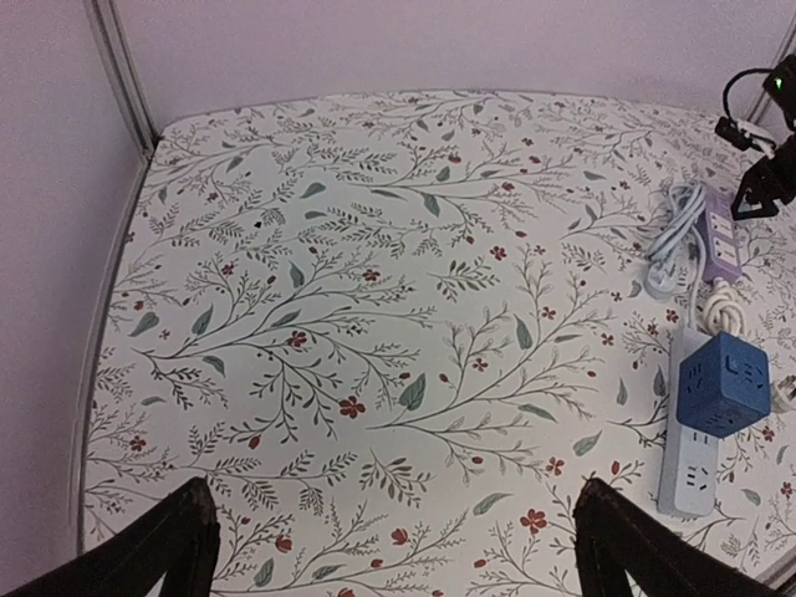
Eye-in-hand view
Q: For the blue plug block at (725, 394) to stay on its side of the gripper but get farther away, must it move left or right in the camera's view?
A: right
Q: With the gripper at the image centre, which of its sides is more likely to bump the blue plug block at (725, 394), right or left?
A: right
Q: Is 'go left' good advice for getting the gripper to the white power strip, judging by the camera view?
A: no
